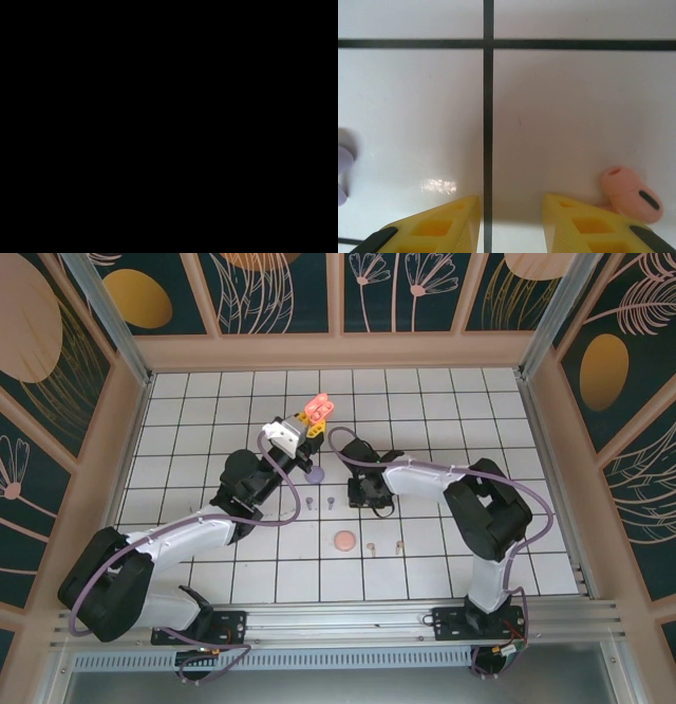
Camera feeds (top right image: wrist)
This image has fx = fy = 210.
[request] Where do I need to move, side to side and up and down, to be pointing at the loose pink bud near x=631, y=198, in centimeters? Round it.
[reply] Move the gripper 5cm right and 1cm up.
